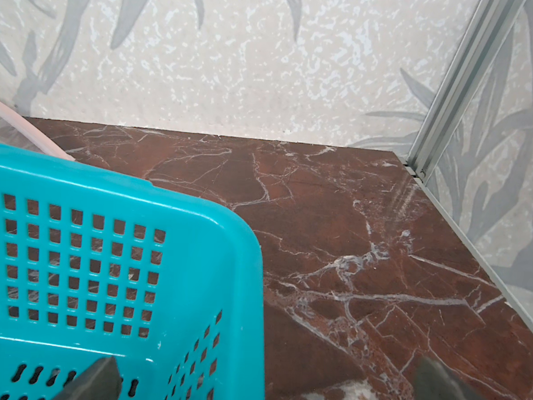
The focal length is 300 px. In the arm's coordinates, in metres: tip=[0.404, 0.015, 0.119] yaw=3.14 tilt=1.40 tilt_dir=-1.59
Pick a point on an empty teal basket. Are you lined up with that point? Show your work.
Empty teal basket: pixel (216, 281)
Where the gripper would land, going straight down: (263, 381)
Offset right in the image ≈ -0.022 m
Offset up in the image ≈ 0.053 m
Image right, in the arm's axes = (cos(yaw), sin(yaw)) = (cos(3.14), sin(3.14)) = (-1.000, 0.002)
Image up, in the arm's axes = (-sin(yaw), cos(yaw)) = (-0.002, -1.000)
Move = offset right × image right + offset up × image up = -0.022 × (-1.000, 0.002) + 0.053 × (-0.002, -1.000) = (0.022, -0.053) m
Target = tip + move = (0.404, 0.015) + (0.022, -0.053) = (0.426, -0.038) m
Distance to move = √(0.022² + (-0.053)²) = 0.057 m
Lined up (within 0.02 m)? 0.057 ≥ 0.02, so no
